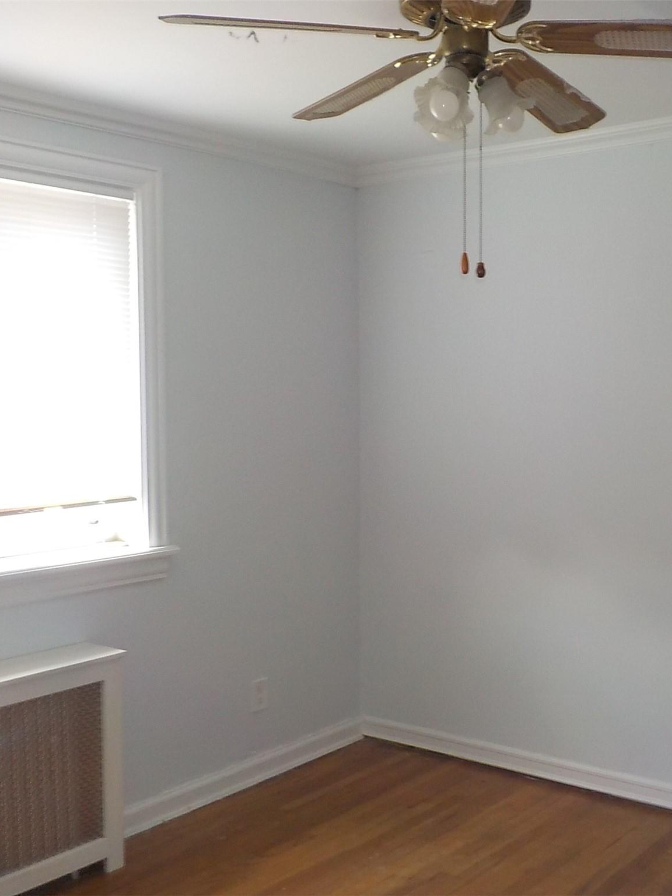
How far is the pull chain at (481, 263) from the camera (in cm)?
202.1
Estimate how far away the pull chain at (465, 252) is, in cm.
202.2
